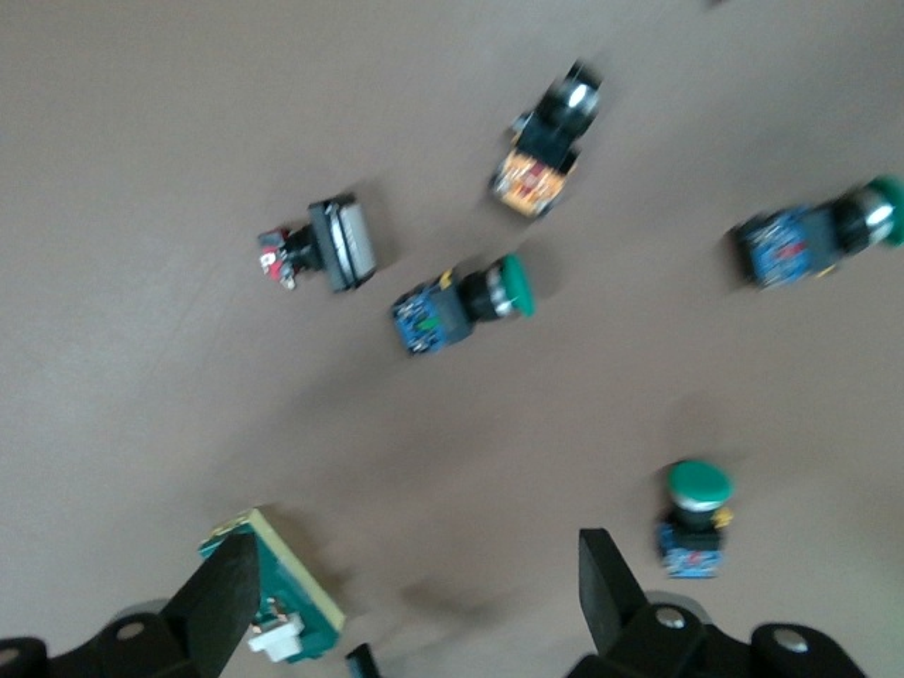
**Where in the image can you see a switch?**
<274, 588>

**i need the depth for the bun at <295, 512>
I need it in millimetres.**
This image doesn't seem to have a bun in it.

